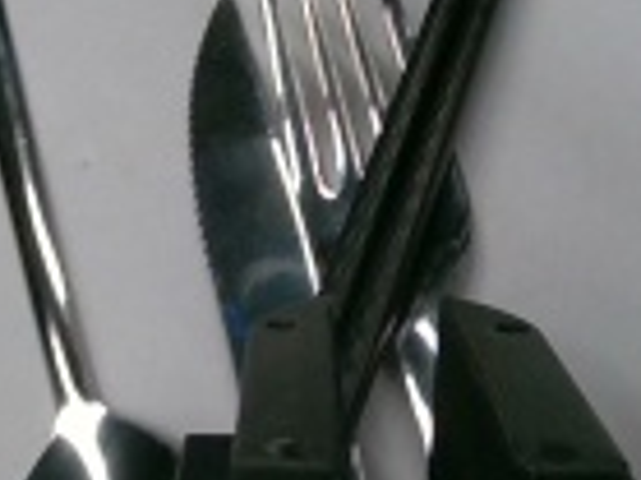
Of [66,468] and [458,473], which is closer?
[458,473]

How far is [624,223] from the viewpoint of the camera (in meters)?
0.143

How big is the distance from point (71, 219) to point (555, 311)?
76mm

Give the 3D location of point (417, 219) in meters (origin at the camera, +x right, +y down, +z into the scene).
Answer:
(0.013, -0.003, 0.143)

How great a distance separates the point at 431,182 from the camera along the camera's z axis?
5.73 inches

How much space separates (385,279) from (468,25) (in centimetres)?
4.5

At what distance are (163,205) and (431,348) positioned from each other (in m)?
0.048

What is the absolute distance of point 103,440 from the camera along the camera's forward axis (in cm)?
12.7

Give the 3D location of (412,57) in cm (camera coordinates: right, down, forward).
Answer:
(1.4, -2.8, 15.7)

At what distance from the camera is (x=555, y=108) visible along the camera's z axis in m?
0.153

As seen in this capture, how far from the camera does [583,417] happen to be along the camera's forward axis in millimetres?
76

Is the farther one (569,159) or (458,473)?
(569,159)

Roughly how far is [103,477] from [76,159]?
0.064 m

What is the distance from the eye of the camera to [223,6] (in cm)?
17.3

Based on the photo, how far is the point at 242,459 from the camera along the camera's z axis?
73 millimetres

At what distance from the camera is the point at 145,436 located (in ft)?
0.416

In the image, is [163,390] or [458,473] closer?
[458,473]

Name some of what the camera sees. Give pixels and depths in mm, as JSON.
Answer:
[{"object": "chopsticks", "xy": [440, 99], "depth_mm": 152}]
